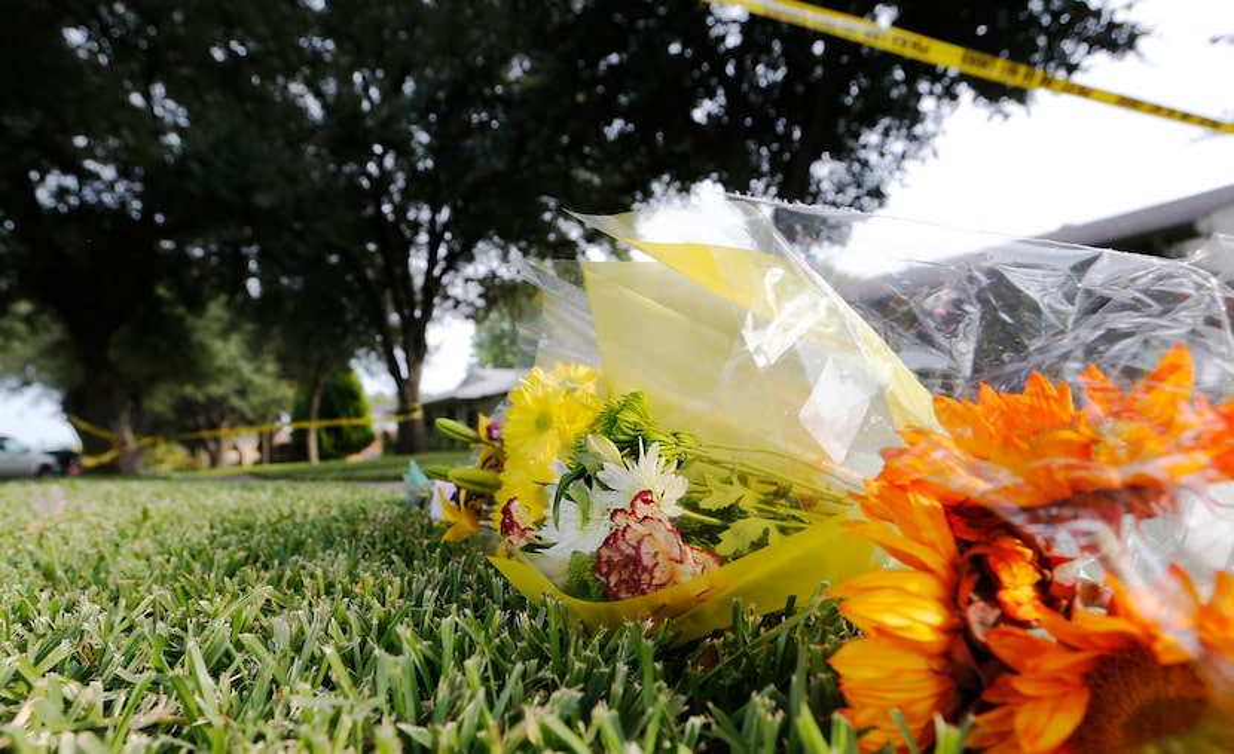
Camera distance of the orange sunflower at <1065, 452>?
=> Approximately 30.5 centimetres
